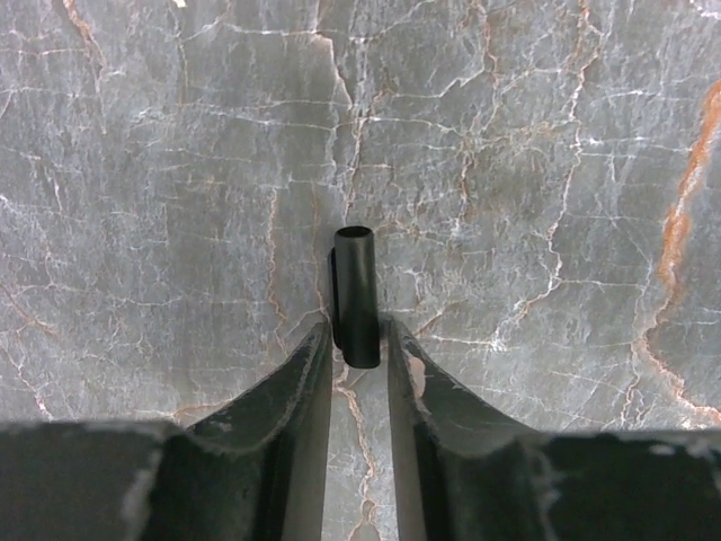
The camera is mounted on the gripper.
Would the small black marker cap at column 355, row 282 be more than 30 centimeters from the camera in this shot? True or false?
False
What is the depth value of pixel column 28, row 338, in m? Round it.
Roughly 0.17 meters.
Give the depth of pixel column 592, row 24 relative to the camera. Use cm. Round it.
About 11 centimeters from the camera.
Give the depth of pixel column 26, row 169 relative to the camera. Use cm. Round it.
Somewhere near 14 centimeters.
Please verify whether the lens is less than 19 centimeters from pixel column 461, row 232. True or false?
True
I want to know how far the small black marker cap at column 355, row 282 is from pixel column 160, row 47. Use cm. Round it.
Around 8 centimeters.
